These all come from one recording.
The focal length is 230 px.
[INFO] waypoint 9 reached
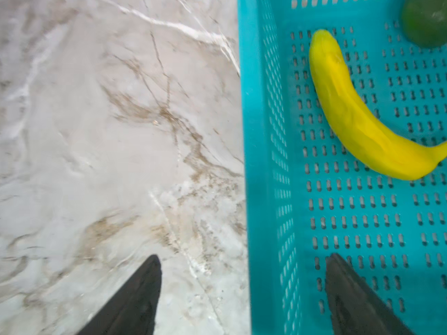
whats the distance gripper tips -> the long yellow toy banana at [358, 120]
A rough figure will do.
15 centimetres
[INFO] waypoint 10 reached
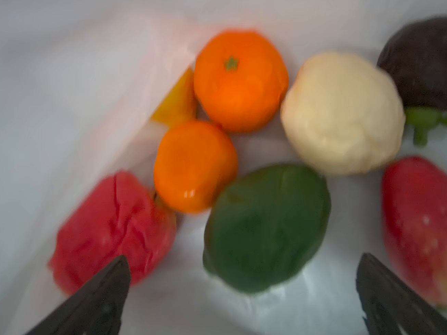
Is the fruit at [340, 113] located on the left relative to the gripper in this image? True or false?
false
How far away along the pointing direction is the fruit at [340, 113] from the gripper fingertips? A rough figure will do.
5 centimetres
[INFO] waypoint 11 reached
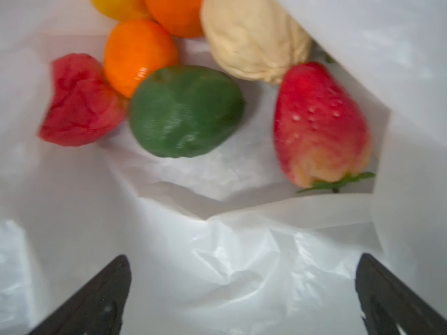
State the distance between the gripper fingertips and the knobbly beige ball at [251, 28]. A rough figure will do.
12 centimetres
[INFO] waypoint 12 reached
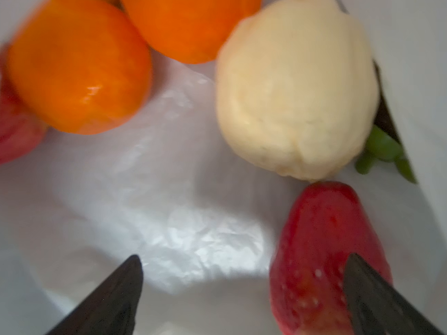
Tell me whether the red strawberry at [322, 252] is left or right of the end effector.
right
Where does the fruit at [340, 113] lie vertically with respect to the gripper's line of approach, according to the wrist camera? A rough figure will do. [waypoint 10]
up 4 centimetres
